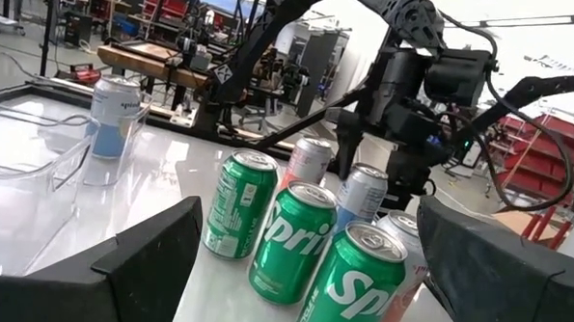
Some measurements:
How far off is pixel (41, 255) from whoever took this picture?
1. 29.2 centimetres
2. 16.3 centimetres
1. 29.2 centimetres

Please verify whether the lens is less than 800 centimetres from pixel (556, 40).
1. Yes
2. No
1. Yes

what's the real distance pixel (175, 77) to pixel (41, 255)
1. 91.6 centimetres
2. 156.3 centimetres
2. 156.3 centimetres

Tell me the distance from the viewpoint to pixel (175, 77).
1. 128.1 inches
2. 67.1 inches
2. 67.1 inches

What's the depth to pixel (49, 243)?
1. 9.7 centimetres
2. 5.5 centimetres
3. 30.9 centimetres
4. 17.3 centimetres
3. 30.9 centimetres

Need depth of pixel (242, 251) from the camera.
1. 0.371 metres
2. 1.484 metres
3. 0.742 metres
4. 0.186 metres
1. 0.371 metres

